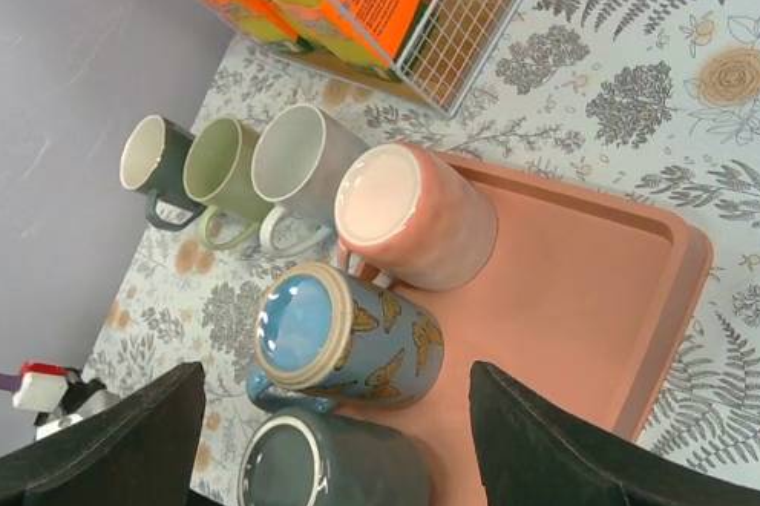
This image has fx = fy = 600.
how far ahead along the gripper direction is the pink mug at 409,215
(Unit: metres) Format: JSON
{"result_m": 0.199}
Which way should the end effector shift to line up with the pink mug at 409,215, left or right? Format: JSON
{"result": "right"}
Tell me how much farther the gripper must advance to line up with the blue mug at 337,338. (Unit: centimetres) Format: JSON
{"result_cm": 13.3}
